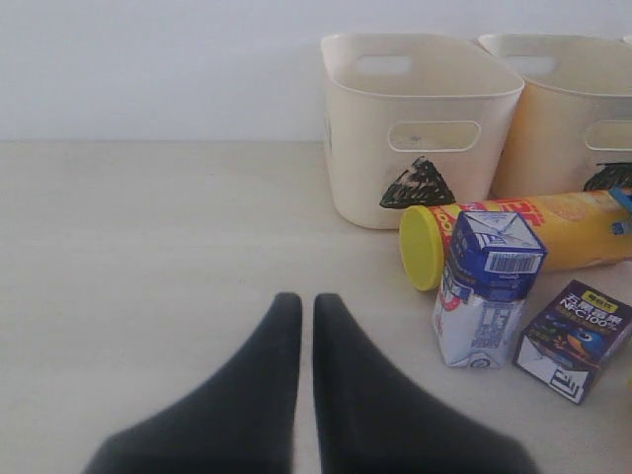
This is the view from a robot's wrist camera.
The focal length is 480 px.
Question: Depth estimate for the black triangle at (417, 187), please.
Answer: 19 in

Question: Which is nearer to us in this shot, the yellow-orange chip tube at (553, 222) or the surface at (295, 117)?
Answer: The yellow-orange chip tube at (553, 222)

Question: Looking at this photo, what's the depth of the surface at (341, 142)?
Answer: 19 in

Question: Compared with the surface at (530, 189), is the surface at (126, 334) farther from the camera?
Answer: No

